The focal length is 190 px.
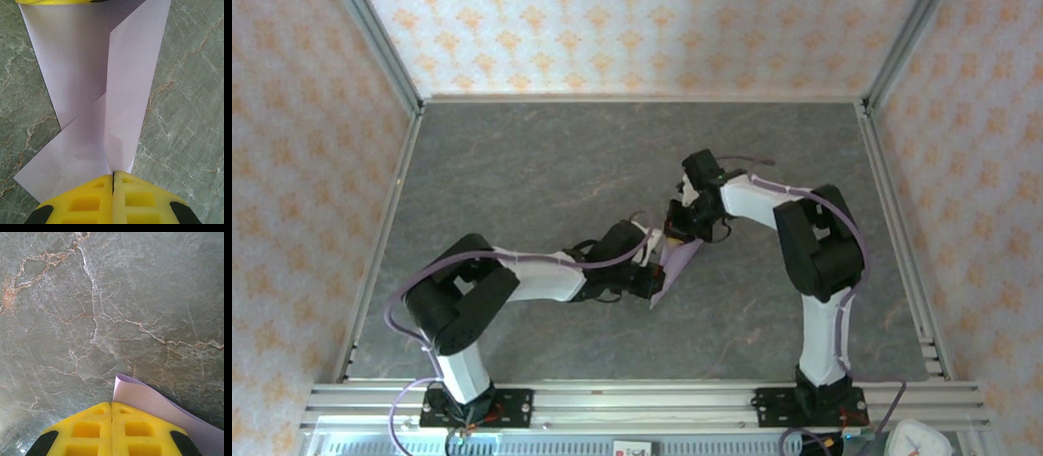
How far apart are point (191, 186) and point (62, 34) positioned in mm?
131

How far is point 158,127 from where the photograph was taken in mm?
124

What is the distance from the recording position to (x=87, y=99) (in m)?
0.10

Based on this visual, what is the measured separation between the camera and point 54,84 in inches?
3.76

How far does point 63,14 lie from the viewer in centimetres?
10.2

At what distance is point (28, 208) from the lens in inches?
3.31

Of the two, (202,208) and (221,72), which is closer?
(202,208)

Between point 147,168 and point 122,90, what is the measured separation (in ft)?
0.17

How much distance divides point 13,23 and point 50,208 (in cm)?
8.5

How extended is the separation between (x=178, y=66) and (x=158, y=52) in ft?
0.07

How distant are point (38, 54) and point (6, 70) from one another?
17 mm

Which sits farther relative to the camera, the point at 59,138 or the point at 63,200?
the point at 59,138

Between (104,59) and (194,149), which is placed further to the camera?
(194,149)

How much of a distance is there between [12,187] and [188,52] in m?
0.15

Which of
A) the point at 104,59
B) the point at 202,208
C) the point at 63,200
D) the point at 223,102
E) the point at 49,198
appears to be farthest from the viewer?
the point at 223,102

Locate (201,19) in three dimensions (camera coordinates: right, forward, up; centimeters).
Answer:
(7.7, 15.8, 8.0)

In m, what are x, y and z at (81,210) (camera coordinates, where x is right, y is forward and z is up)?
(-0.010, 0.059, -0.031)

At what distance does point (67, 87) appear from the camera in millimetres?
98

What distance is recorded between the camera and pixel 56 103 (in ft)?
0.31

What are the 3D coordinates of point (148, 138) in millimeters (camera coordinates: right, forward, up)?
(23, 119, -17)

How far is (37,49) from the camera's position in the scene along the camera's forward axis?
0.307ft

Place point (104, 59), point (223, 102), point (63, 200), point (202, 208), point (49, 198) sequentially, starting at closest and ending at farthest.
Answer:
point (63, 200) → point (49, 198) → point (104, 59) → point (202, 208) → point (223, 102)

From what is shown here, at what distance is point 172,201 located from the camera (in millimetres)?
62
